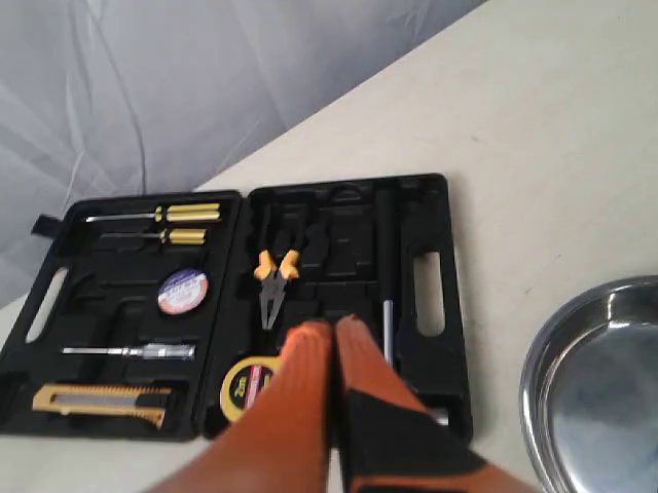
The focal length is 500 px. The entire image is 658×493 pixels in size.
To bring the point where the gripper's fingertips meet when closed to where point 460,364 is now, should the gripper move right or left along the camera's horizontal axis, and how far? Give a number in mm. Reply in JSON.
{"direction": "right", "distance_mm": 104}

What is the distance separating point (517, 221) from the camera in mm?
505

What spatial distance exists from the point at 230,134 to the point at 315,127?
128 millimetres

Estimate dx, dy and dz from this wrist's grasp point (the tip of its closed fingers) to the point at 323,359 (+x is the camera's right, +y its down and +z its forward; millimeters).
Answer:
(-2, -6, -25)

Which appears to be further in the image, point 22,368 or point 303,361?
point 22,368

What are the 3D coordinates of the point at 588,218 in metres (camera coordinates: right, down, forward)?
(0.252, -0.005, 0.493)

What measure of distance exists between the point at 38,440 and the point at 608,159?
61.6 cm

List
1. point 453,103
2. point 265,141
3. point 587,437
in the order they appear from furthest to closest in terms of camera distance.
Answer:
point 265,141, point 453,103, point 587,437

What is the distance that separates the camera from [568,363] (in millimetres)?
414

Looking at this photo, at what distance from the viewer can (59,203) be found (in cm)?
62.2

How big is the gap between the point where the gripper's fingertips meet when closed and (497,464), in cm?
32.8

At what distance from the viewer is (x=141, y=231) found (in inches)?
22.12

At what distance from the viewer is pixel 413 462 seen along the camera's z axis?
64 millimetres

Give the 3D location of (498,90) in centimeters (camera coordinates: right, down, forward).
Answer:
(21.1, -16.4, 62.9)

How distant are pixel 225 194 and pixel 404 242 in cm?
21.1

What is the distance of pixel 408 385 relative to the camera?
40.0cm

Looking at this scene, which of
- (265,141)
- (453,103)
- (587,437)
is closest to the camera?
(587,437)

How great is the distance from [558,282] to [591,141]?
18.6cm

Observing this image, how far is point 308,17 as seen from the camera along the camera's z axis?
25.67 inches

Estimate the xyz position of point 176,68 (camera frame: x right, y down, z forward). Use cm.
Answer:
(-17.6, -18.1, 59.4)

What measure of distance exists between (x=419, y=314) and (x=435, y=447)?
0.403m

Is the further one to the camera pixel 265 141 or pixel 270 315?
pixel 265 141

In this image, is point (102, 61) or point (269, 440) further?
point (102, 61)

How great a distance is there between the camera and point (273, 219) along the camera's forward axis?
540mm

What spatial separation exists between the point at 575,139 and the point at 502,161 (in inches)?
3.25

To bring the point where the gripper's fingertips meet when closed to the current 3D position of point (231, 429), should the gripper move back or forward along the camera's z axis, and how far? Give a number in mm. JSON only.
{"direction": "back", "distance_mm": 47}

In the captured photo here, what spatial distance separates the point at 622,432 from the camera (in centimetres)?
37.8
